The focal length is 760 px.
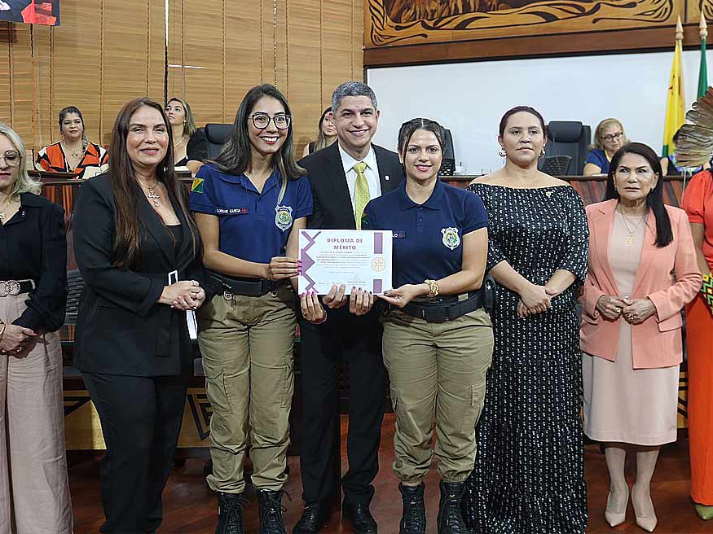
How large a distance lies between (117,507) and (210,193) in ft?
3.41

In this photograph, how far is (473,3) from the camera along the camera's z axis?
26.8 feet

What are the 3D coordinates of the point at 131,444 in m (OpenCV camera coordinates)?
(-0.69, 0.55, 2.38)

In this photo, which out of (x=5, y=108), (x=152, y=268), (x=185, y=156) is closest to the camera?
(x=152, y=268)

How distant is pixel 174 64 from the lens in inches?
313

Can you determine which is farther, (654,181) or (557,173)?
(557,173)

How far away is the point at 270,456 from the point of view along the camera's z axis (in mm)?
2610

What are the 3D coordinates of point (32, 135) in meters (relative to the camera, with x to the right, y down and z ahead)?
(-3.12, -1.27, 7.47)

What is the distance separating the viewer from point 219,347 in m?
2.53

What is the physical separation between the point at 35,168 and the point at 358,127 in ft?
12.4

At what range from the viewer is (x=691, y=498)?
3.15 metres

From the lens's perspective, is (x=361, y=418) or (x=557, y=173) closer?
(x=361, y=418)

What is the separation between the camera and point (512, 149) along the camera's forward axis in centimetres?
266

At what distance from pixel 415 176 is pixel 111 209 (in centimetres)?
96

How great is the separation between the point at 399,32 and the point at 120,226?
6772mm

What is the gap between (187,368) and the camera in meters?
2.53

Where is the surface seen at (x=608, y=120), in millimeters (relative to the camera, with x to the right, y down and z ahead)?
(2188, -1278, 6579)

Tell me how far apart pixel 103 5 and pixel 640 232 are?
648 centimetres

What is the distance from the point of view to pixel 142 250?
2376mm

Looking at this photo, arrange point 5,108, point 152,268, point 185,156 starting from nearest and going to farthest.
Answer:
point 152,268 < point 185,156 < point 5,108

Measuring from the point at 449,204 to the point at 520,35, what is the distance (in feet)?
20.1

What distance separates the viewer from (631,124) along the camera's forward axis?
782 cm
